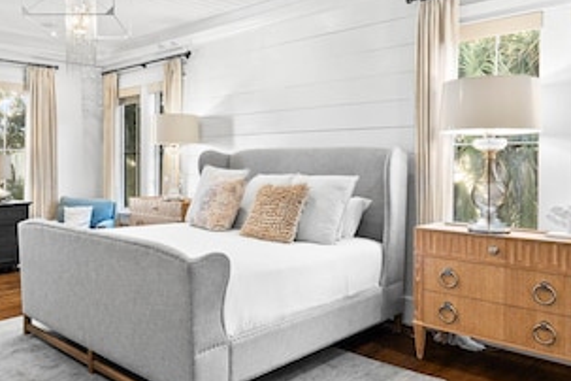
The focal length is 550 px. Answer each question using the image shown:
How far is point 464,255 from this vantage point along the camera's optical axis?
11.1 ft

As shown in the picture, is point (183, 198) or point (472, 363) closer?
point (472, 363)

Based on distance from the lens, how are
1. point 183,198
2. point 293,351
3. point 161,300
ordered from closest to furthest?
point 161,300, point 293,351, point 183,198

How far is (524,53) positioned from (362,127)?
1205mm

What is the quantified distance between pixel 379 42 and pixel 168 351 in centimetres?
288

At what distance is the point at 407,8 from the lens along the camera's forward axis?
419cm

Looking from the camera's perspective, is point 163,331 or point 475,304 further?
point 475,304

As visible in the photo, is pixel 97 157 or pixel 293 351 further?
pixel 97 157

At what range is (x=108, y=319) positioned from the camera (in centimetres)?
283

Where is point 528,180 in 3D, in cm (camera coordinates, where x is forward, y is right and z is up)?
(382, 153, 8)

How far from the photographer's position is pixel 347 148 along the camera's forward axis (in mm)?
4292

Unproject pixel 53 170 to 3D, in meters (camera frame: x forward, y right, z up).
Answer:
(6.32, -2.80, 0.24)

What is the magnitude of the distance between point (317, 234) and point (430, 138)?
1.05 metres

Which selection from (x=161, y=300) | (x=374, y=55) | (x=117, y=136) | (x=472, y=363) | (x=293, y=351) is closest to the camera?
(x=161, y=300)

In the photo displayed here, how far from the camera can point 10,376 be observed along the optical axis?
2.95 m

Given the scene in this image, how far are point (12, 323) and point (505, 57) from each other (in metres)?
3.94

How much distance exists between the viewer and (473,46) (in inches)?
157

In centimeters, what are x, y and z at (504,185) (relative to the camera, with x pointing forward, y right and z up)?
(361, 131, 4)

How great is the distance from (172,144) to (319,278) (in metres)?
2.81

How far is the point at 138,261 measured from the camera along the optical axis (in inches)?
103

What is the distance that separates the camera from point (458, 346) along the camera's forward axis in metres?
3.81

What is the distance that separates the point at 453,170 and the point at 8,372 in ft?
10.2

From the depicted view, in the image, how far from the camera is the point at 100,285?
2856 mm
